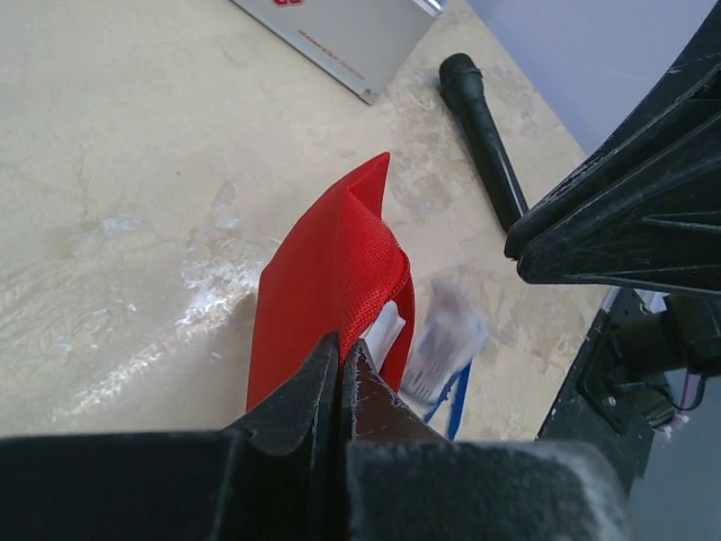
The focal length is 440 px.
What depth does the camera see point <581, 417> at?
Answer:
43.4 centimetres
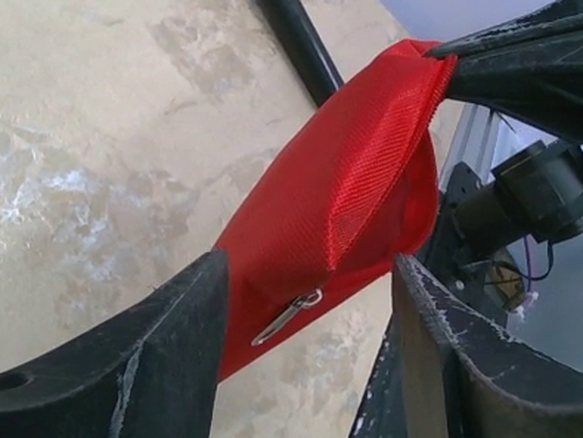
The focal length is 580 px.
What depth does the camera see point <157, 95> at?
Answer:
41.8 centimetres
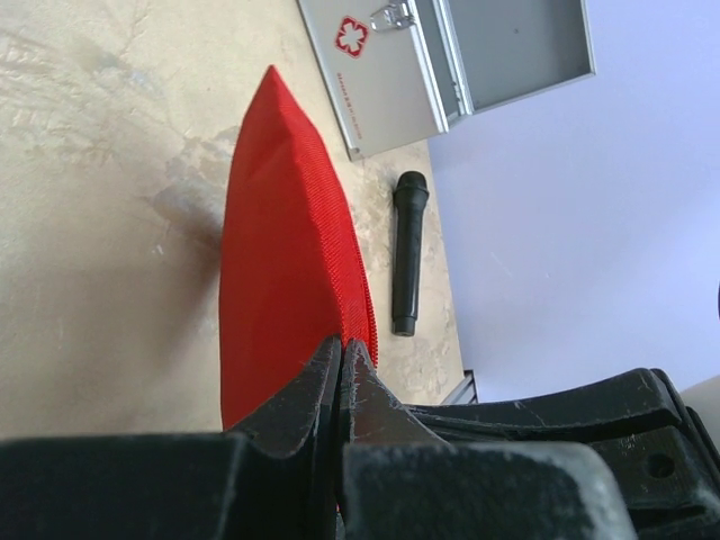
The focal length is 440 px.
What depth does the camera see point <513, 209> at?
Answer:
78.9 centimetres
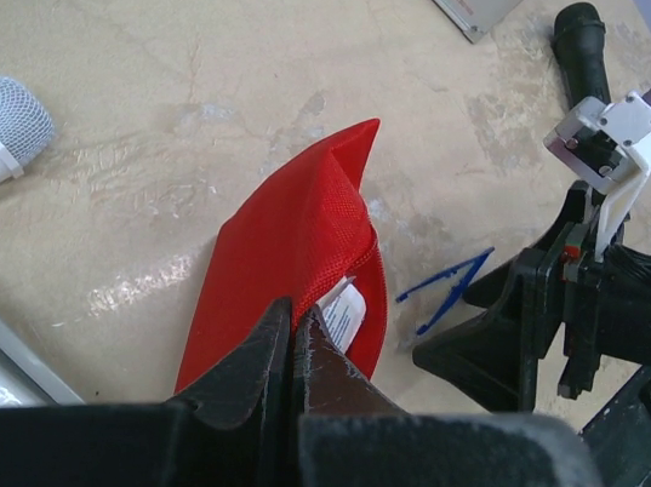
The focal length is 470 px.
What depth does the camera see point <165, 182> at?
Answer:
29.6 centimetres
